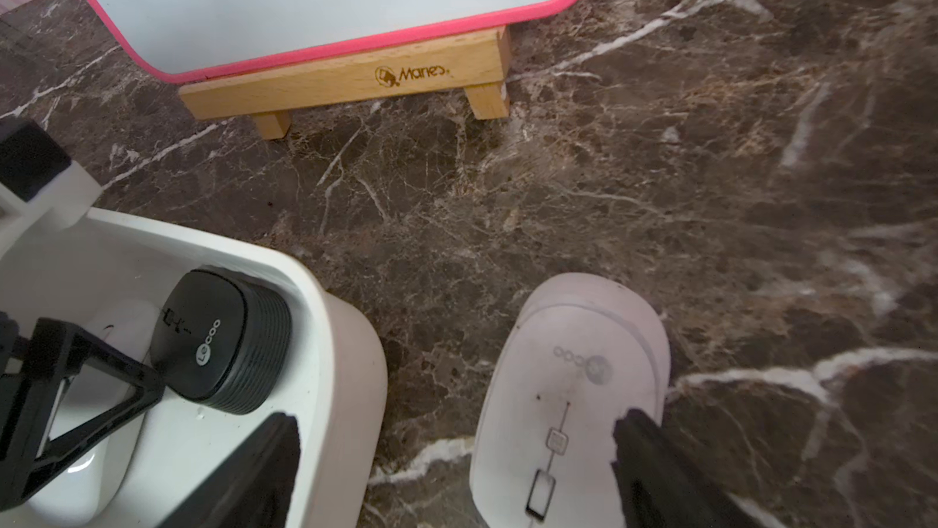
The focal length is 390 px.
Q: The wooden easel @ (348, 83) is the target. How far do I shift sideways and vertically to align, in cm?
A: 5.2 centimeters left, 5.3 centimeters up
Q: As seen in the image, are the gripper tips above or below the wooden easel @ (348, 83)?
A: below
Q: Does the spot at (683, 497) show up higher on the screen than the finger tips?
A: no
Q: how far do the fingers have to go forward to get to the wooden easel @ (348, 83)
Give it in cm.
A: about 13.8 centimeters
